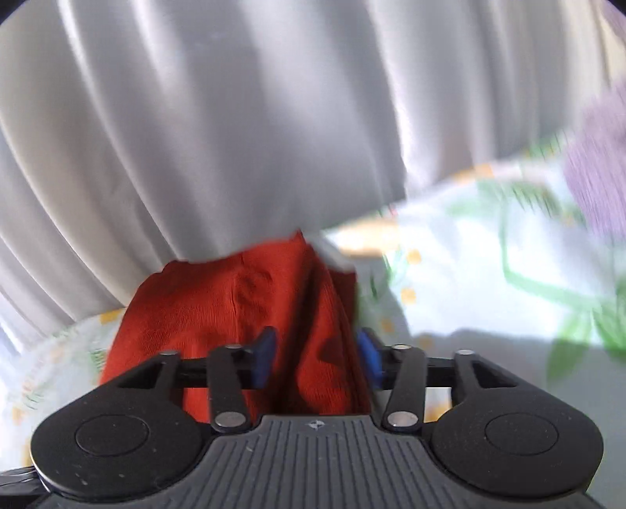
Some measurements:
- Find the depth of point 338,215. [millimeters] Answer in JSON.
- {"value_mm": 387}
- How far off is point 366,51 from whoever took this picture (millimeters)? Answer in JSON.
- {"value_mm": 250}
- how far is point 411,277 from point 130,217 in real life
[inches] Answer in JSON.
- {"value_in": 14.2}
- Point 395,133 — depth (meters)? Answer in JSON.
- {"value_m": 0.317}
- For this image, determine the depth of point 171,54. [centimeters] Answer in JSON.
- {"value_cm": 22.3}
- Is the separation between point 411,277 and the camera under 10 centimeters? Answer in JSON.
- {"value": false}
